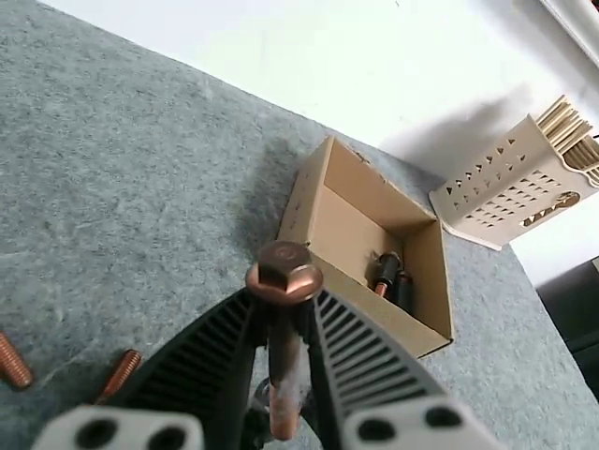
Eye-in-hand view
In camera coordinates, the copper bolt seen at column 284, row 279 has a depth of 11.3 centimetres.
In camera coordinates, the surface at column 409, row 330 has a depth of 32.9 centimetres.
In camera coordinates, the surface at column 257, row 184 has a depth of 37.8 centimetres.
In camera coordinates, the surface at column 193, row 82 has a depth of 39.5 centimetres.
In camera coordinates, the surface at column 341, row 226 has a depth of 41.5 centimetres.
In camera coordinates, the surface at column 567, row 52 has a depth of 49.7 centimetres.
